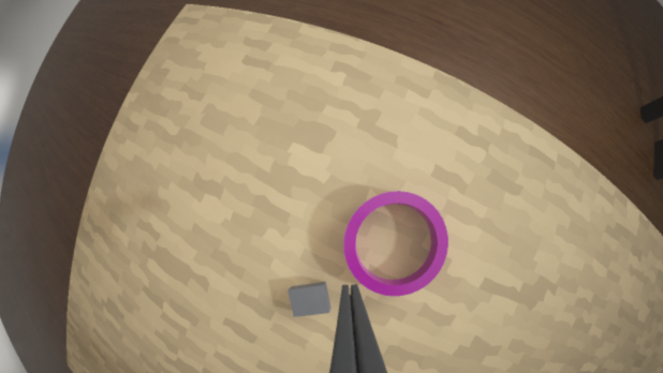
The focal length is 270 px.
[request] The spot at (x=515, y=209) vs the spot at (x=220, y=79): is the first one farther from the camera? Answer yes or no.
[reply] no
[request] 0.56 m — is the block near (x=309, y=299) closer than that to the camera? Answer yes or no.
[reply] yes
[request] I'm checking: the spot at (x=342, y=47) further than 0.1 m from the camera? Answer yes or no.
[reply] yes
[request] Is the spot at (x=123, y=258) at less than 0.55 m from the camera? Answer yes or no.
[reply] yes
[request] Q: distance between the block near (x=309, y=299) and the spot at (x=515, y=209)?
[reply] The distance from the block near (x=309, y=299) to the spot at (x=515, y=209) is 0.238 m.
